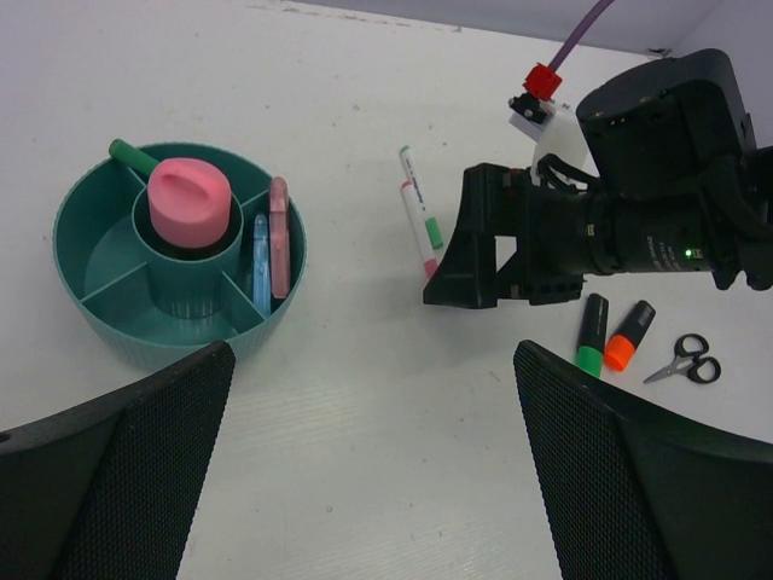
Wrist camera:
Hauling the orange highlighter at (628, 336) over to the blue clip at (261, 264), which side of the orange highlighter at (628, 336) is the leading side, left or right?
left
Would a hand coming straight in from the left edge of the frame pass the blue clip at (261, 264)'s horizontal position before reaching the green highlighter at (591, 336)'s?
yes
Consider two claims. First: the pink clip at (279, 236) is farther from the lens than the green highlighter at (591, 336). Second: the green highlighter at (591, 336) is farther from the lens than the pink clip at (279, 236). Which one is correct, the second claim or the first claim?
the second claim
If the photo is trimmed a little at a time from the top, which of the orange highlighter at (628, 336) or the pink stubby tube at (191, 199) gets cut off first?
the pink stubby tube
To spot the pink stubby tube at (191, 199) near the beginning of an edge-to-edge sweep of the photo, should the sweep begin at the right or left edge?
left
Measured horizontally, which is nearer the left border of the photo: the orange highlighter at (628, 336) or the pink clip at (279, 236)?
the pink clip
